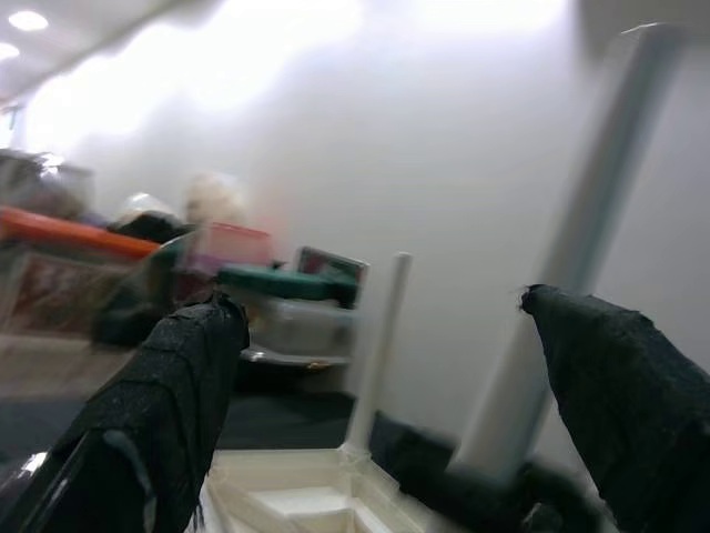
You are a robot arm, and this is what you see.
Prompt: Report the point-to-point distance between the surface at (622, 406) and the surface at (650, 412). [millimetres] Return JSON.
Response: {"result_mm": 6}

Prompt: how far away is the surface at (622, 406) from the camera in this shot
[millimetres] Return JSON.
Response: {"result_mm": 71}

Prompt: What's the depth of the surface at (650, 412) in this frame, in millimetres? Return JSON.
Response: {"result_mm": 66}

